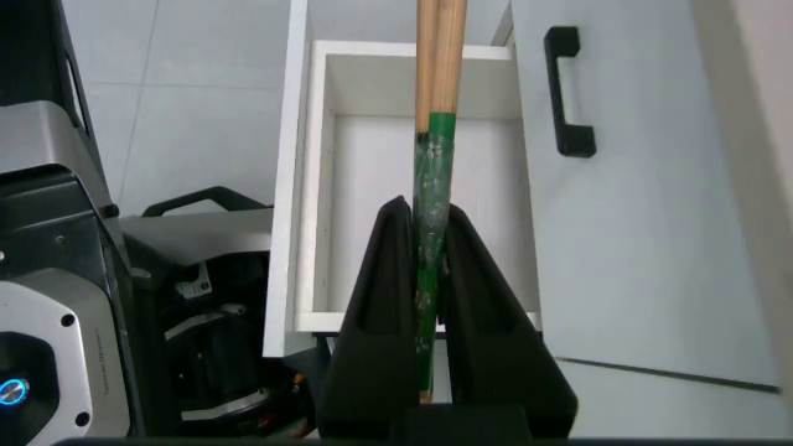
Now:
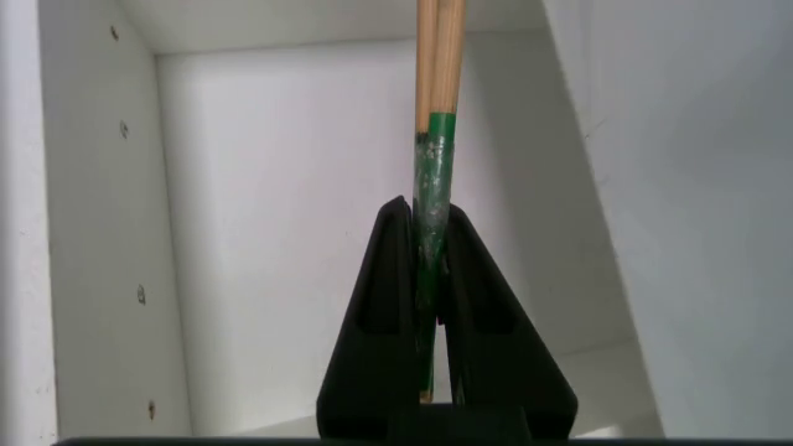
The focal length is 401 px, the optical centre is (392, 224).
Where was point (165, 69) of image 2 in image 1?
[339, 124]
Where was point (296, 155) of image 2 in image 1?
[400, 178]
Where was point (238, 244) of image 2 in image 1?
[363, 221]
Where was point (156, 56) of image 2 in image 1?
[336, 115]
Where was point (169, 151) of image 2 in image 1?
[335, 167]
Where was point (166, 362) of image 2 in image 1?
[326, 269]
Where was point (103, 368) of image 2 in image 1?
[318, 253]
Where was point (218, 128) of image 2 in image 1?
[361, 158]
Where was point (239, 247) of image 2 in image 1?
[364, 222]
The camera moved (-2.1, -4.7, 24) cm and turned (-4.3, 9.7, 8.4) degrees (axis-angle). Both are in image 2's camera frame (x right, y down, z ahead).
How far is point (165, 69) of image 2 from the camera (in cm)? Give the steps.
Same point in image 1: (339, 124)
Lens distortion: small
Without the rotation = (339, 124) rotated by (4.3, -9.7, -8.4) degrees = (248, 101)
Disparity in x = 248 - 165 = 83 px
Pixels from centre = 248 - 392 = -144 px
Depth = (focal length · move right - pixels from centre · move ahead) / disparity = (401 · (-2.1) - (-144) · 24) / 83 = (-842.1 - (-3456)) / 83 = 2613.9 / 83 = 31.5 cm
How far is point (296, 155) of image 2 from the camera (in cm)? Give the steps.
Same point in image 1: (400, 178)
Lens distortion: small
Without the rotation = (400, 178) rotated by (4.3, -9.7, -8.4) degrees = (322, 151)
Disparity in x = 322 - 296 = 26 px
Pixels from centre = 322 - 392 = -70 px
Depth = (focal length · move right - pixels from centre · move ahead) / disparity = (401 · (-2.1) - (-70) · 24) / 26 = (-842.1 - (-1680)) / 26 = 837.9 / 26 = 32.2 cm
